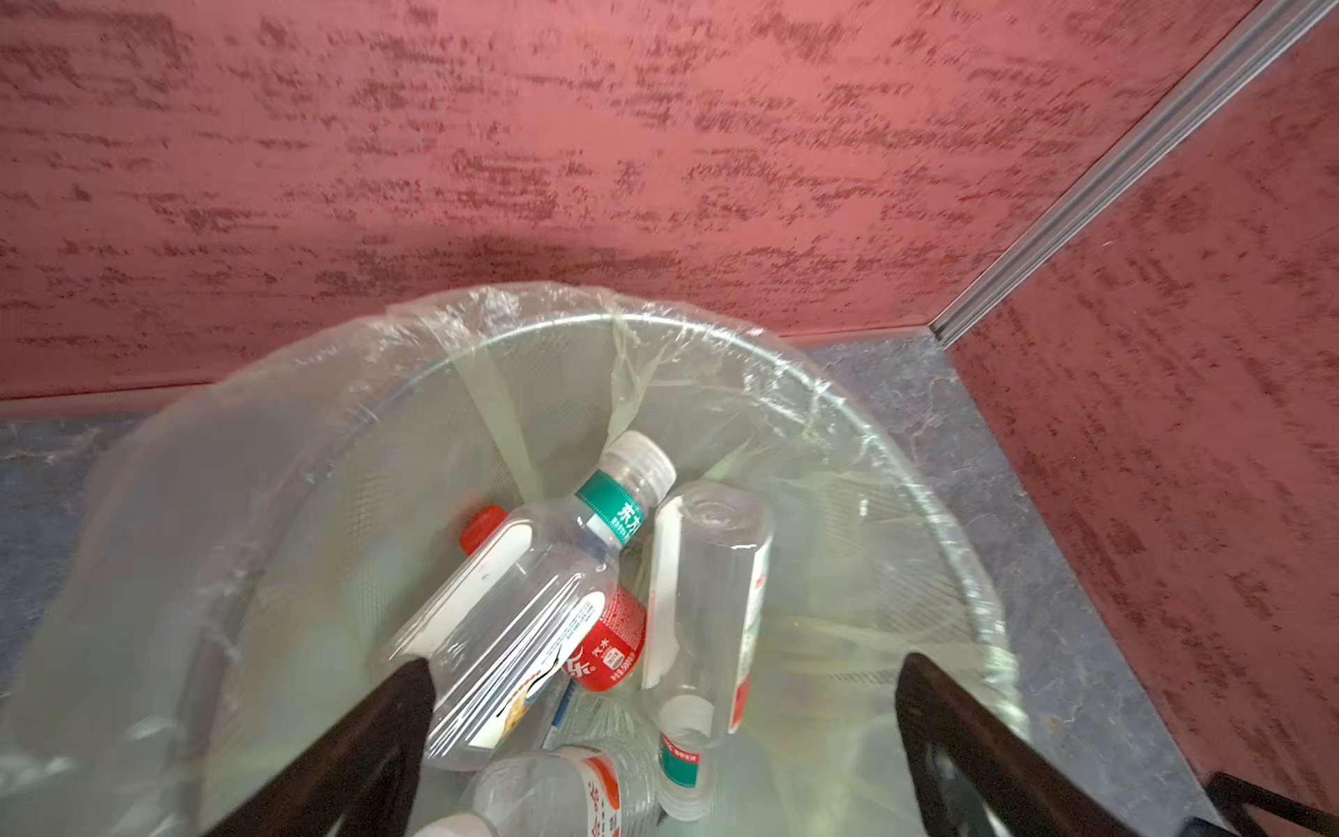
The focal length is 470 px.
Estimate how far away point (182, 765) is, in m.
0.112
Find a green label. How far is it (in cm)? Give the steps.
Position in the image: (602, 492)
Endpoints: (589, 479), (636, 530)
Span in the image = sqrt((636 - 589)^2 + (530 - 479)^2) = 69 px
Actual span: about 3.9 cm
Distance from the camera = focal length * actual span / span in the image = 470 * 3.9 / 69 = 26.6 cm
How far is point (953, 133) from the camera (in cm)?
42.9
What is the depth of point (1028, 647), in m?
0.504
